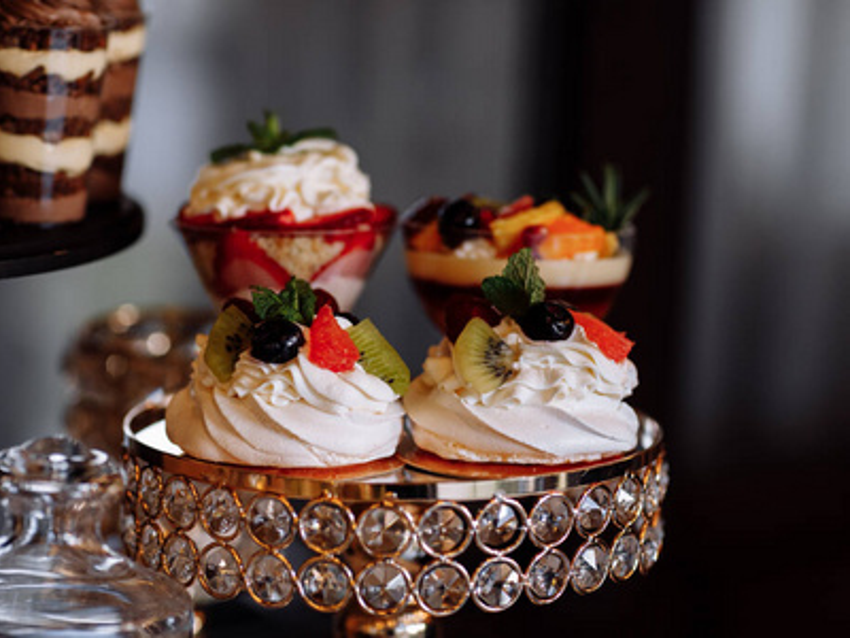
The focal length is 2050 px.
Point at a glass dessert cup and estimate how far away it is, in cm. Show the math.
Position in the image: (487, 262)
Edges: (406, 266), (625, 277)
Span in pixels = √((625 - 406)² + (277 - 266)²) = 219 px
Real span ≈ 8.3 cm
Distance = focal length · real span / span in pixels = 2050 · 8.3 / 219 = 77.7 cm
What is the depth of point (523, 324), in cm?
66.4
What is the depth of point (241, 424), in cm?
64.5
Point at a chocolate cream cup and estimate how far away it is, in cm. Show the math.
Position in the image: (39, 122)
Edges: (28, 222), (52, 28)
Span in pixels = √((52 - 28)² + (222 - 28)²) = 195 px
Real span ≈ 6.8 cm
Distance = focal length · real span / span in pixels = 2050 · 6.8 / 195 = 71.5 cm
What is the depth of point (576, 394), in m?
0.654
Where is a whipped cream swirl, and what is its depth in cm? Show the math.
Position in the image: (285, 415)
Edges: (166, 411), (400, 417)
Span in pixels = √((400 - 166)² + (417 - 411)²) = 234 px
Real span ≈ 7.4 cm
Distance = focal length · real span / span in pixels = 2050 · 7.4 / 234 = 64.8 cm
